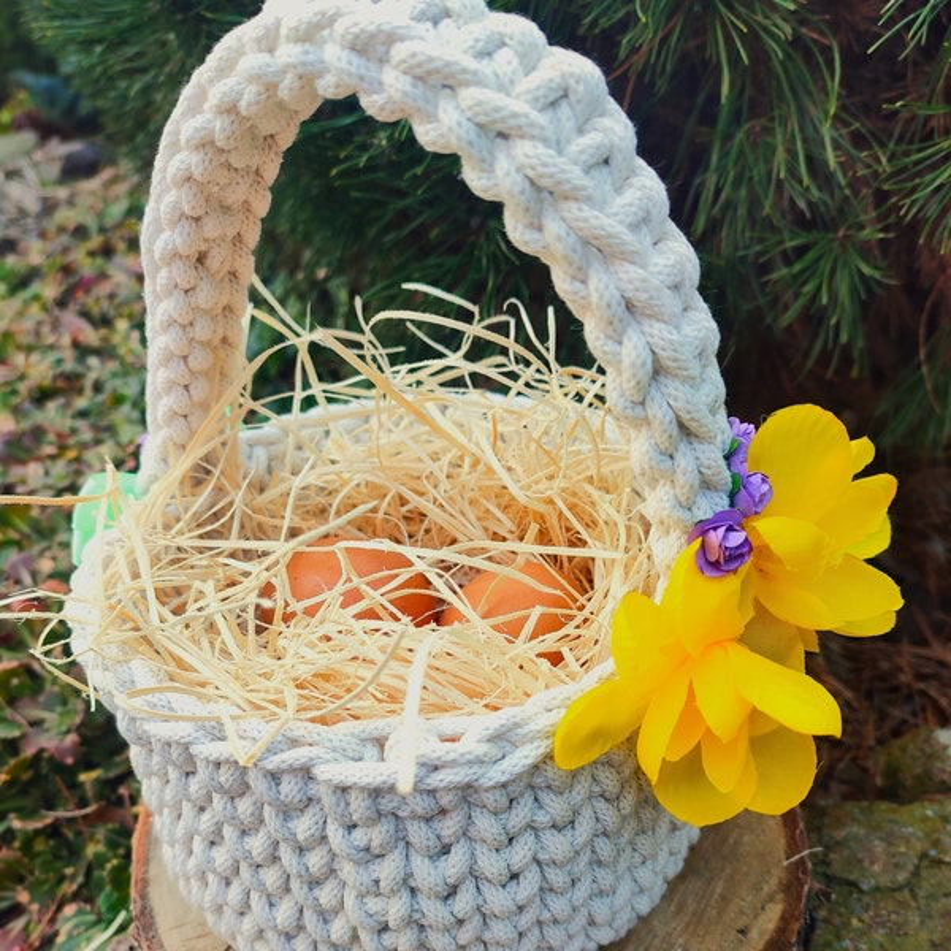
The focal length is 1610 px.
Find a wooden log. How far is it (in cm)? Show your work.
Pixel: (688, 915)
Edges: (132, 905), (807, 891)
Apparent size = √((807 - 132)² + (905 - 891)²) = 675 px
Real size ≈ 24.4 cm
Depth = focal length · real size / apparent size = 1610 · 24.4 / 675 = 58.2 cm
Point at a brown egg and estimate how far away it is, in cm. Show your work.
Pixel: (347, 579)
Edges: (268, 584), (431, 590)
Apparent size = √((431 - 268)² + (590 - 584)²) = 163 px
Real size ≈ 6.1 cm
Depth = focal length · real size / apparent size = 1610 · 6.1 / 163 = 60.3 cm
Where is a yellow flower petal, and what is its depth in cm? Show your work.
Pixel: (802, 460)
Edges: (794, 406), (812, 520)
Apparent size = √((812 - 794)² + (520 - 406)²) = 115 px
Real size ≈ 3.6 cm
Depth = focal length · real size / apparent size = 1610 · 3.6 / 115 = 50.4 cm
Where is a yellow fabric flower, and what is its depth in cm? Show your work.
Pixel: (704, 699)
Edges: (612, 630), (809, 782)
Apparent size = √((809 - 612)² + (782 - 630)²) = 249 px
Real size ≈ 7.4 cm
Depth = focal length · real size / apparent size = 1610 · 7.4 / 249 = 47.8 cm
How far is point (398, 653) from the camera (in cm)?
55.5
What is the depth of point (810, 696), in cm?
47.3
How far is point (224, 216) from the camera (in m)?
0.55
